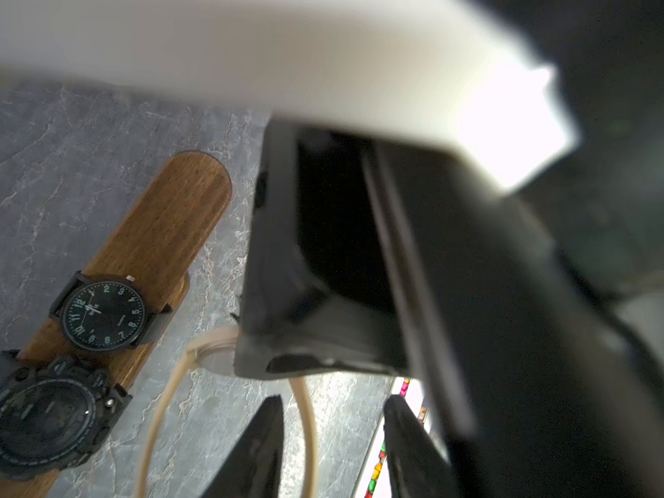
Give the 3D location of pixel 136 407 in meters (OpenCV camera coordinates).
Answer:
(-0.159, 0.120, 0.234)

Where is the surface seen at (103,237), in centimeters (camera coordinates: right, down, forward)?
(-20.0, -1.0, 25.2)

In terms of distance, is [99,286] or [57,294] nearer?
[99,286]

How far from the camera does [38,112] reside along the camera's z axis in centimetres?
25.7

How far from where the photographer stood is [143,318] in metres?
0.174

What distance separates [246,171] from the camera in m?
0.309

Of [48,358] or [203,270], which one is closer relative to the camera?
[48,358]

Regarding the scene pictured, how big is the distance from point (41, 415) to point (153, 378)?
3.99 inches

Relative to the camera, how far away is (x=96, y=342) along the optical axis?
0.538 feet

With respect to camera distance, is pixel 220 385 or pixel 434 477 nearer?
pixel 434 477

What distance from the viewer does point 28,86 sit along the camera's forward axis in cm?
25.9

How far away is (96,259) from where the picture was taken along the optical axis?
0.571 ft

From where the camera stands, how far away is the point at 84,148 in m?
0.263

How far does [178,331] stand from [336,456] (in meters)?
0.184

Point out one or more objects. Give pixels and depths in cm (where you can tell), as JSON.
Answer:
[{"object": "stand", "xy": [162, 227], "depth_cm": 19.3}, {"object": "beige watch", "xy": [215, 354]}, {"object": "sport watch", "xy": [41, 414], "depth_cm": 14.4}, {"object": "blurred black block", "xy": [314, 270]}]

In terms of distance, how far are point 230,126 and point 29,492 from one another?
29.7cm

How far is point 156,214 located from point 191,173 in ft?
0.119

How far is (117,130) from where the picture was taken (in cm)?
27.5
